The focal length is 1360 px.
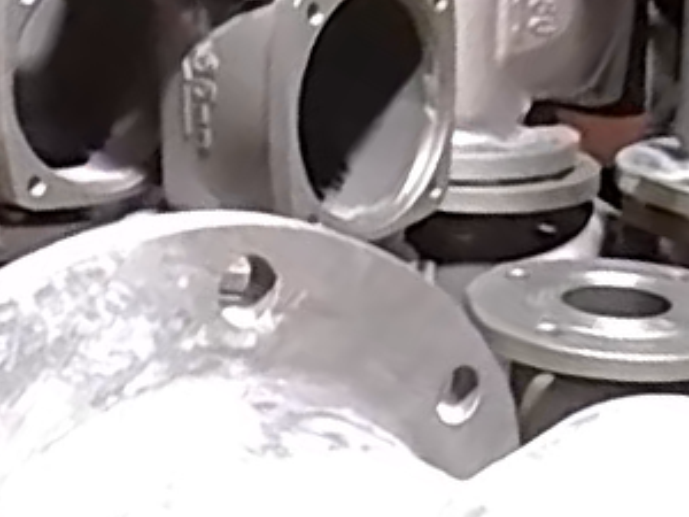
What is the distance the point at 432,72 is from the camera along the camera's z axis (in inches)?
32.08

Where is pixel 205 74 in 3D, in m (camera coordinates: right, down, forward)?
(-0.078, -0.103, 0.784)

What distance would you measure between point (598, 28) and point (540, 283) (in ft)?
0.78

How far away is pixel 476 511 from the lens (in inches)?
14.41

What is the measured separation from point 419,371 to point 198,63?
0.35 meters

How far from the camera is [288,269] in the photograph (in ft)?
1.49

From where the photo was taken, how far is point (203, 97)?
78.9 centimetres

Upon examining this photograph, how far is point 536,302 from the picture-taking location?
2.579ft

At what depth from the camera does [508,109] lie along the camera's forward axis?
3.255ft

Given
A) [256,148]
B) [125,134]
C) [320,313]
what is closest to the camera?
[320,313]

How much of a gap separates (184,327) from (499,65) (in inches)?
23.43

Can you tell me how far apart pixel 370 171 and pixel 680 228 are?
203 millimetres

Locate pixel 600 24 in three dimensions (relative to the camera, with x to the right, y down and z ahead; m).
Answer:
(0.180, -0.165, 0.964)

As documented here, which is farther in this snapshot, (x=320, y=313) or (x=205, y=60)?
(x=205, y=60)

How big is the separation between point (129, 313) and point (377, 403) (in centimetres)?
10.7

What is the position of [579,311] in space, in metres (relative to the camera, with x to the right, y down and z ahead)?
(0.136, 0.030, 0.781)

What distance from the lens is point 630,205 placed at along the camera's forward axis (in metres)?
0.90

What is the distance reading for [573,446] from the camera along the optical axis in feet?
1.27

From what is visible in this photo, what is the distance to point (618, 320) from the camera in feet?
2.49

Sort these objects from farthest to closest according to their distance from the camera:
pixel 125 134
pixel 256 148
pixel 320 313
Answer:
pixel 125 134
pixel 256 148
pixel 320 313

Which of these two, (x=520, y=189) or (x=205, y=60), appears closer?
(x=205, y=60)

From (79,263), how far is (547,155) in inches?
23.80
